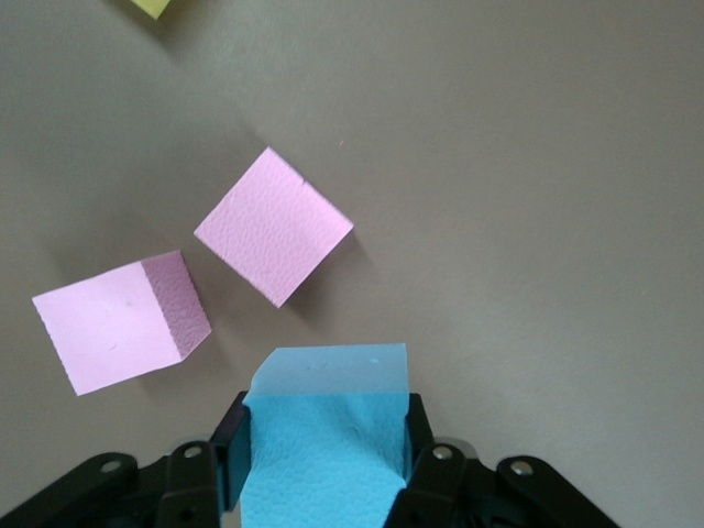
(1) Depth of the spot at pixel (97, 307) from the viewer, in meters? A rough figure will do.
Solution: ~0.23 meters
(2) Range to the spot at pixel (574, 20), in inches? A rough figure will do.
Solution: ~11 inches
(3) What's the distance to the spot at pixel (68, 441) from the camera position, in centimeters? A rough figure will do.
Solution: ~30 centimeters
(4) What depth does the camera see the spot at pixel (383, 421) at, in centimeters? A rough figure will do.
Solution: ~14 centimeters
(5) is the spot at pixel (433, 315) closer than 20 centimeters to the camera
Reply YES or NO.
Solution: NO
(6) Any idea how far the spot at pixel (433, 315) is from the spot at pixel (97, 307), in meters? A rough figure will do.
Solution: ~0.21 meters
